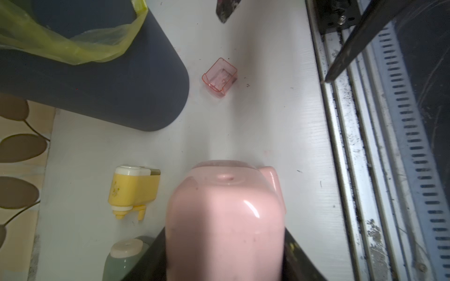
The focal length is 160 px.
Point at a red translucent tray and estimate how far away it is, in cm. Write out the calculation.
Position in the image: (219, 76)
Opposite edges: (209, 90), (231, 64)
Size in pixels = sqrt((231 - 209)^2 + (90 - 64)^2) = 34 px
Real size: about 7.4 cm
Depth = focal length * real size / size in pixels = 160 * 7.4 / 34 = 34.8 cm
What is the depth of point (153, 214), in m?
0.332
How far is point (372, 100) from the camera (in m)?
0.274
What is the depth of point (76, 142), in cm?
42.1
